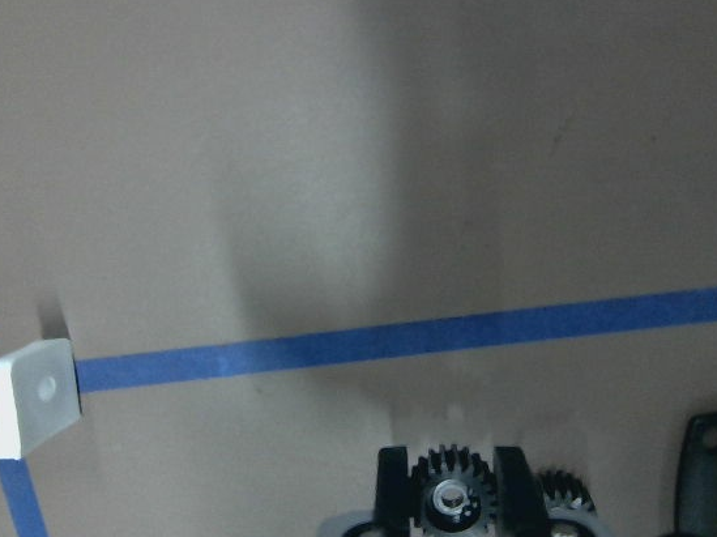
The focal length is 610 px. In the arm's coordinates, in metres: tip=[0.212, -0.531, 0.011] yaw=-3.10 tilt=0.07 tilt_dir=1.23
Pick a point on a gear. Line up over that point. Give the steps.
Gear: at (452, 502)
Spot straight below the gripper: (450, 484)
Offset right in the image ~ 0.000 m
Offset up in the image ~ 0.002 m
Image right, in the arm's axes = (cos(yaw), sin(yaw)) = (cos(-3.10), sin(-3.10)) = (-0.999, -0.042)
Image up, in the arm's axes = (-sin(yaw), cos(yaw)) = (0.042, -0.999)
Move = offset right * image right + offset up * image up = 0.000 * (-0.999, -0.042) + 0.002 * (0.042, -0.999) = (0.000, -0.002) m
Goal = tip + move = (0.212, -0.531) + (0.000, -0.002) = (0.212, -0.533) m
Distance to move = sqrt(0.000**2 + (-0.002)**2) = 0.002 m
Already lined up (within 0.02 m)? 0.002 < 0.02, so yes
